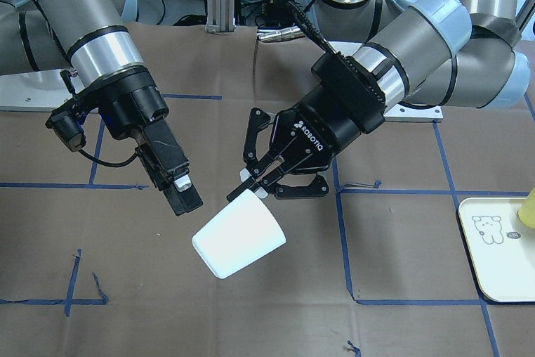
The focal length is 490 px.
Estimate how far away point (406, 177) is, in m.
1.008
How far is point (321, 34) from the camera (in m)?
0.968
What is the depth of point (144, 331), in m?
0.824
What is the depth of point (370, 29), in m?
0.958
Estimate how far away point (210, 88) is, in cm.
110.1
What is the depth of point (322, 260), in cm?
90.6
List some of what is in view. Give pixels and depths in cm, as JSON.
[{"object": "cream plastic tray", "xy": [511, 261], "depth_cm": 92.0}]
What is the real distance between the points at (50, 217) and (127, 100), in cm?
46.8
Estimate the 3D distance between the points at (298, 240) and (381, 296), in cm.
18.1
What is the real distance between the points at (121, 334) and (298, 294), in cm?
31.2
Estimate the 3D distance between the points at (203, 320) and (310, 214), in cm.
29.4
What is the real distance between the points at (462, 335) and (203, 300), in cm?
45.2
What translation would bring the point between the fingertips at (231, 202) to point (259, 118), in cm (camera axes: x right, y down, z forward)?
3.1, -9.2, -0.7
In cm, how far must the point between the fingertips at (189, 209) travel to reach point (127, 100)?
14.3
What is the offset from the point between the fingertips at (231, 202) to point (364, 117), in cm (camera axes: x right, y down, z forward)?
13.2, -7.7, -7.6
